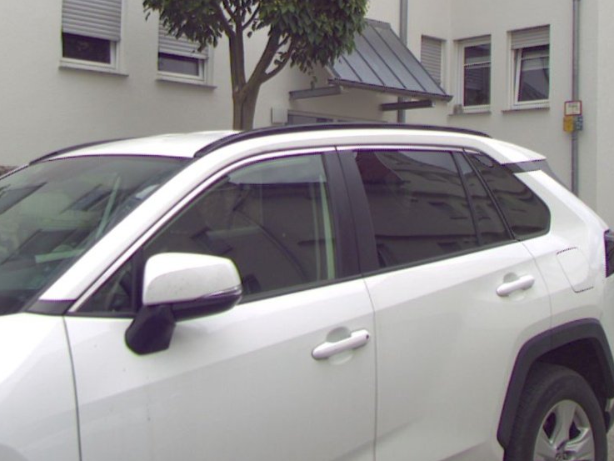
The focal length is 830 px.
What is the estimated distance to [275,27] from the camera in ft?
26.0

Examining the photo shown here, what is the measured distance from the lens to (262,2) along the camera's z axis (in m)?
7.74

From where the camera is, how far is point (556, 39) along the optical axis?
1223 cm

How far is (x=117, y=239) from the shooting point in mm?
3804

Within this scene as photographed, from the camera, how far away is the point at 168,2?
8.32 m

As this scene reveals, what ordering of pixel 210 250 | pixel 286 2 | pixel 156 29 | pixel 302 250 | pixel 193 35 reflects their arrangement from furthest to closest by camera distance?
1. pixel 156 29
2. pixel 193 35
3. pixel 286 2
4. pixel 302 250
5. pixel 210 250

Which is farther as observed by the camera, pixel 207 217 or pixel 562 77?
pixel 562 77

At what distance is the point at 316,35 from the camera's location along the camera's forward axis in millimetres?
8055

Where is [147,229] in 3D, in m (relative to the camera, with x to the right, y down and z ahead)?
(-0.76, 0.00, 3.87)

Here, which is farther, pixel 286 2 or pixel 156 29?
pixel 156 29

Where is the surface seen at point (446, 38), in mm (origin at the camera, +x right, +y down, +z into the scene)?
(2225, -2988, 13550)

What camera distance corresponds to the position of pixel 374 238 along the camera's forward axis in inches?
158

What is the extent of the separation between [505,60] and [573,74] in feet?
3.81

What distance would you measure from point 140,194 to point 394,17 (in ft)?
35.3

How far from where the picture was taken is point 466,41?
13557 millimetres

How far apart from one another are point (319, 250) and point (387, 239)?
18.2 inches

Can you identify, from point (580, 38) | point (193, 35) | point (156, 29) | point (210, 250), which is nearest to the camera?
point (210, 250)

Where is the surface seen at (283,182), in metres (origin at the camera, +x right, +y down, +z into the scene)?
(-0.09, -0.17, 3.08)

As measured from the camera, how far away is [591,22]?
11846mm

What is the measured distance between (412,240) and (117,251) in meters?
1.36

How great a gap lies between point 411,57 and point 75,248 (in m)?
8.92

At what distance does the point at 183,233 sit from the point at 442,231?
3.79 feet

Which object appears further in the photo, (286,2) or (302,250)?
(286,2)
